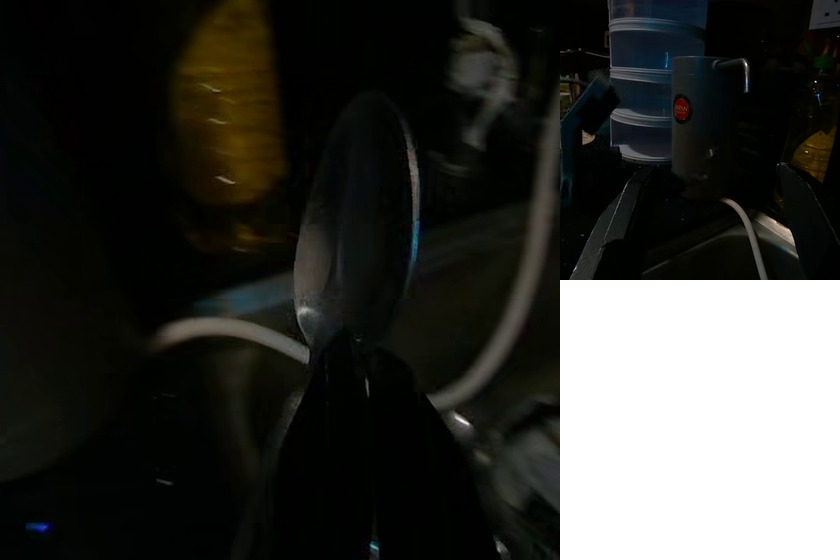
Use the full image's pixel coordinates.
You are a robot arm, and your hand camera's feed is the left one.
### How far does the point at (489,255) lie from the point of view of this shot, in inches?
14.3

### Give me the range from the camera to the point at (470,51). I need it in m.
0.346

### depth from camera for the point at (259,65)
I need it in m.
0.306

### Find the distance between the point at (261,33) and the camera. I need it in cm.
29.6

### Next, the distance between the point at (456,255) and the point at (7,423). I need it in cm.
30.7

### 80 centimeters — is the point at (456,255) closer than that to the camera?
Yes.

